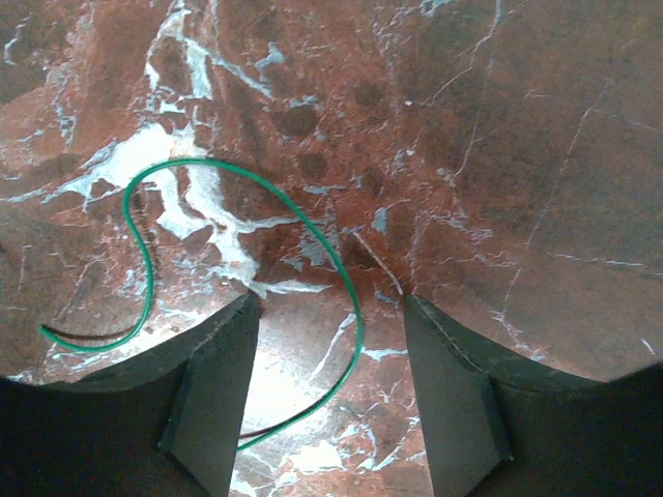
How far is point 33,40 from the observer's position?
123 millimetres

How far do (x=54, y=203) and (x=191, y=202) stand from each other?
47 mm

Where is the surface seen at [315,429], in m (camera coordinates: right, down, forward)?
(-0.008, 0.074, 0.169)

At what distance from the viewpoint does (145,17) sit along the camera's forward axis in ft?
0.400

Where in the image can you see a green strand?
[347,280]

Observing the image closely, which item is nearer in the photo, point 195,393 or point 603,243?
point 195,393

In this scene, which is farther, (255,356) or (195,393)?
(255,356)

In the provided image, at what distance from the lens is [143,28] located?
0.403 feet

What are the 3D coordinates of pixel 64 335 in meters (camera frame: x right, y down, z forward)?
(-0.102, 0.032, 0.153)

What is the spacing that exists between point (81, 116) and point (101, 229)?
0.038 metres

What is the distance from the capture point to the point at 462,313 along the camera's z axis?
0.154 metres

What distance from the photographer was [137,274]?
146 mm

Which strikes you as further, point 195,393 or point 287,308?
point 287,308

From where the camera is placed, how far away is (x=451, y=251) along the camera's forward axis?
0.147 meters

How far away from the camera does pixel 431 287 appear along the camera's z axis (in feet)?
0.495

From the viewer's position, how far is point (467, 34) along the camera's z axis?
4.95 inches

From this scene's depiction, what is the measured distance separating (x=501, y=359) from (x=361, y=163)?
78 mm

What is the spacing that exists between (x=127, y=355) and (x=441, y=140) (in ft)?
0.460
